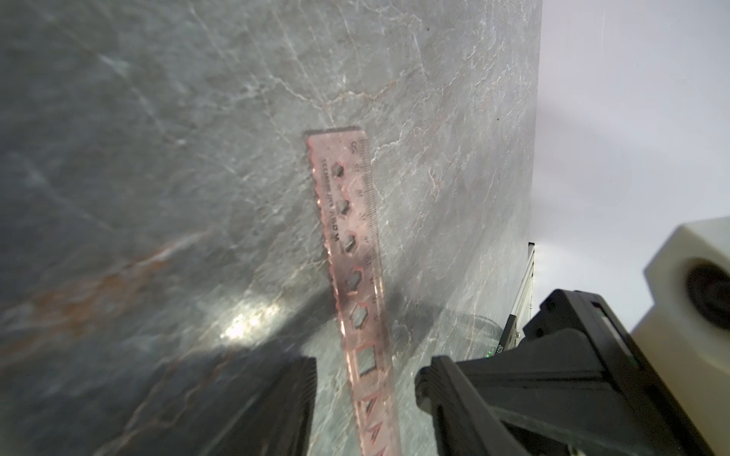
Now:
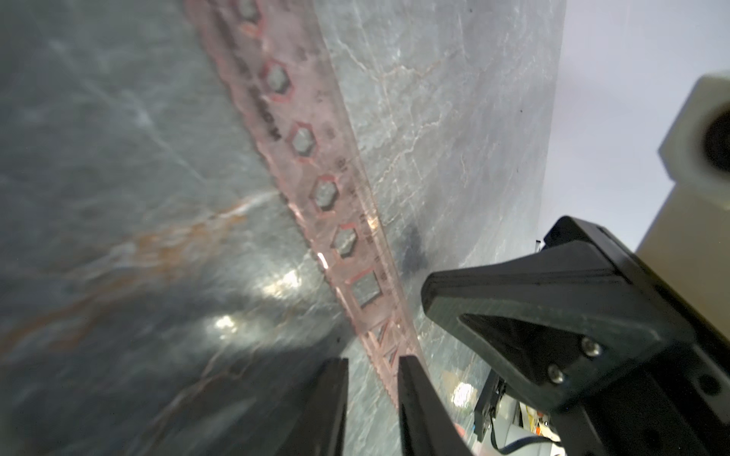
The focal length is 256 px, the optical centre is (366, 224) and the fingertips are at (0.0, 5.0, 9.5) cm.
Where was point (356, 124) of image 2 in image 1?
[298, 154]
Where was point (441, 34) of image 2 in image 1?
[394, 55]
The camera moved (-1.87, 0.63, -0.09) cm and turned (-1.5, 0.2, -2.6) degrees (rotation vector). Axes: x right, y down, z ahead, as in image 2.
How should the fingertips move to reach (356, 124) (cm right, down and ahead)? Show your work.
Match in image 1: (298, 154)
Lens distortion: small
Without the rotation = (298, 154) rotated by (1.5, -0.2, 2.6) degrees = (300, 144)
Shift in x = 300 - 356 = -56 px
Pixels from centre = 300 - 366 = -66 px
Depth = (focal length * move right - pixels from centre * move ahead) / shift = (256 * (-1.87) - (-66) * (-0.09)) / (-56) = (-478.72 - 5.94) / (-56) = -484.66 / (-56) = 8.7 cm
Right of the camera ~ -0.3 cm
Down from the camera ~ -3.2 cm
From the fingertips = (right, down, depth) - fingertips = (-0.3, -3.2, 8.7) - (0.0, 5.0, 9.5) = (-0.3, -8.2, -0.8) cm
Between the fingers? no
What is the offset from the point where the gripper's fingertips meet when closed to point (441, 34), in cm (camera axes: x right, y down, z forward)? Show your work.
Match in image 1: (394, 55)
Lens distortion: small
Without the rotation = (394, 55) rotated by (1.5, -0.2, 2.6) degrees = (402, 47)
Shift in x = 402 - 441 = -39 px
Pixels from centre = 402 - 366 = 36 px
Depth = (focal length * move right - pixels from centre * move ahead) / shift = (256 * (-1.87) - 36 * (-0.09)) / (-39) = (-478.72 - (-3.24)) / (-39) = -475.48 / (-39) = 12.2 cm
Right of the camera ~ 3.6 cm
Down from the camera ~ -8.5 cm
From the fingertips = (right, down, depth) - fingertips = (3.6, -8.5, 12.2) - (0.0, 5.0, 9.5) = (3.6, -13.5, 2.7) cm
Between the fingers? no
